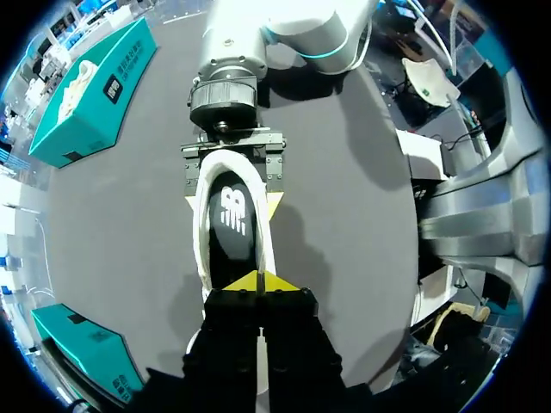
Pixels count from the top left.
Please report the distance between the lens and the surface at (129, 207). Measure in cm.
24.9
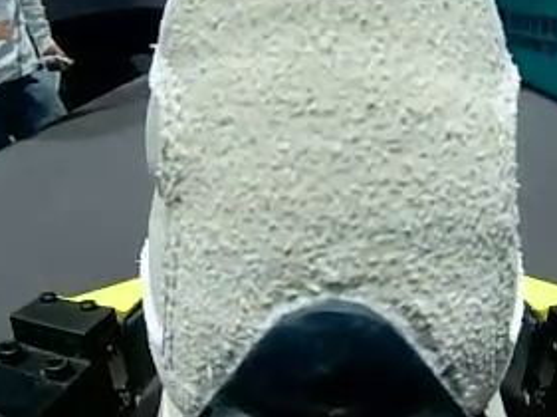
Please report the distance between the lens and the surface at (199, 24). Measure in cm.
6.1
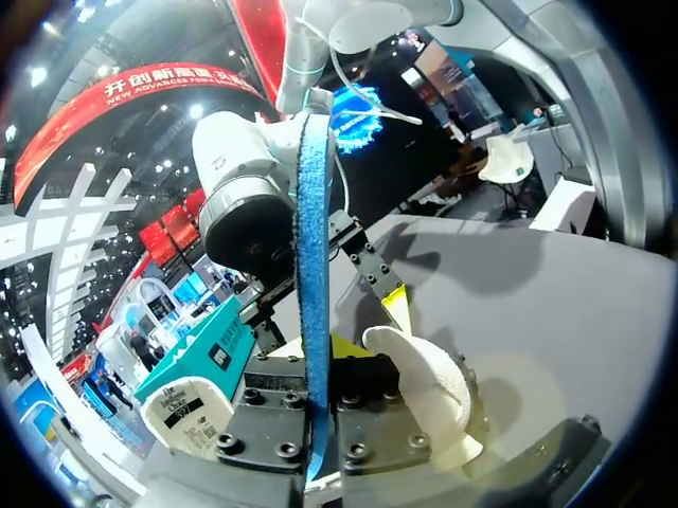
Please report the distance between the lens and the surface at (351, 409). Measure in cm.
6.3
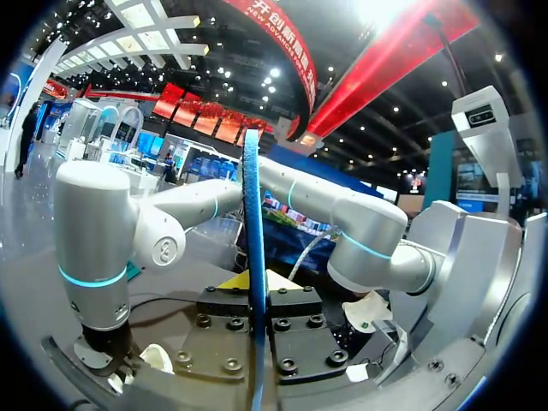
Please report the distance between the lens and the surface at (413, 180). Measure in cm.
631.9
